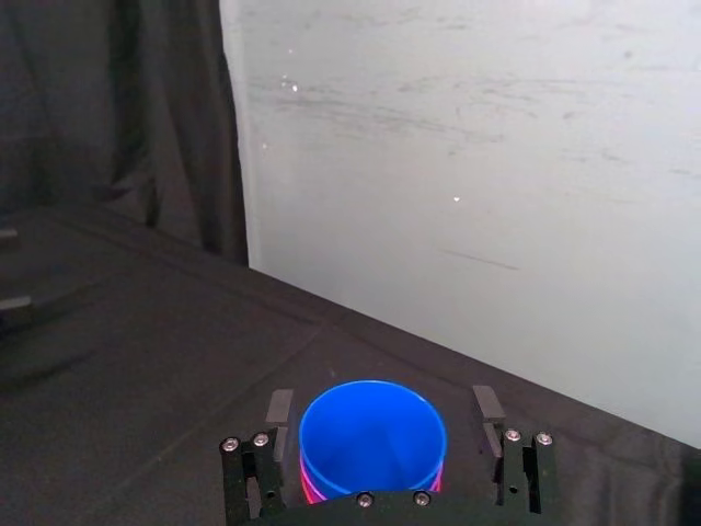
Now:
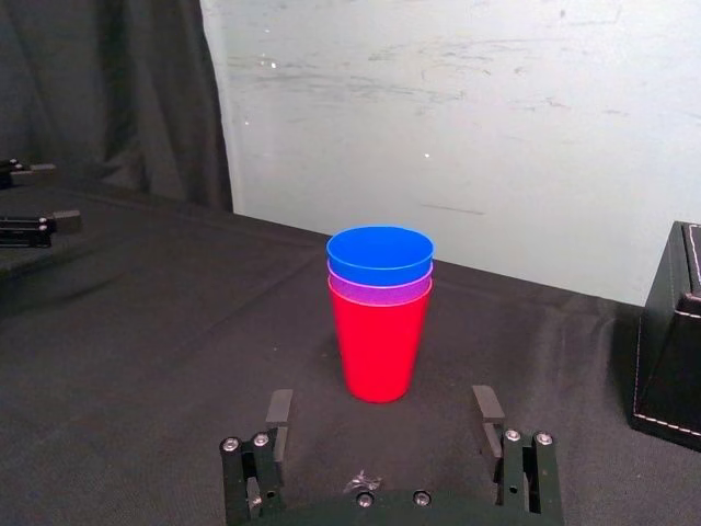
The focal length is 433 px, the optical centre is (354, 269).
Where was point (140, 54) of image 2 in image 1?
[155, 71]
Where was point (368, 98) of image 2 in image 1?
[395, 131]
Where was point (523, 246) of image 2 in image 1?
[559, 309]
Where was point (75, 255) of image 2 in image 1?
[52, 313]
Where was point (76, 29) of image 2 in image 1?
[86, 45]
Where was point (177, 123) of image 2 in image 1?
[191, 144]
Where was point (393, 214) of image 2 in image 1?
[416, 258]
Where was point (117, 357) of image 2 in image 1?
[59, 487]
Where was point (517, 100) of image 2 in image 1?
[565, 149]
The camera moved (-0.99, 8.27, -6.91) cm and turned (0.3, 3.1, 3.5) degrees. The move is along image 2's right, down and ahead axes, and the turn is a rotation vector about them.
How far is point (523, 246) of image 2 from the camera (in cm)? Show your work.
In image 1: (559, 309)
Lens distortion: small
With the camera's turn undone = (559, 309) rotated by (-0.3, -3.1, -3.5) degrees = (533, 299)
Parallax in y = 299 - 246 = 53 px
Pixels from centre = 299 - 269 = 30 px
Depth = (focal length × move down - pixels from centre × move ahead) / parallax = (433 × 8.27 - 30 × (-6.91)) / 53 = (3580.91 - (-207.3)) / 53 = 3788.21 / 53 = 71.5 cm
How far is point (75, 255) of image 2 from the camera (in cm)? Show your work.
In image 1: (52, 313)
Lens distortion: small
With the camera's turn undone = (52, 313) rotated by (-0.3, -3.1, -3.5) degrees = (19, 337)
Parallax in y = 337 - 255 = 82 px
Pixels from centre = 337 - 269 = 68 px
Depth = (focal length × move down - pixels from centre × move ahead) / parallax = (433 × 8.27 - 68 × (-6.91)) / 82 = (3580.91 - (-469.88)) / 82 = 4050.79 / 82 = 49.4 cm
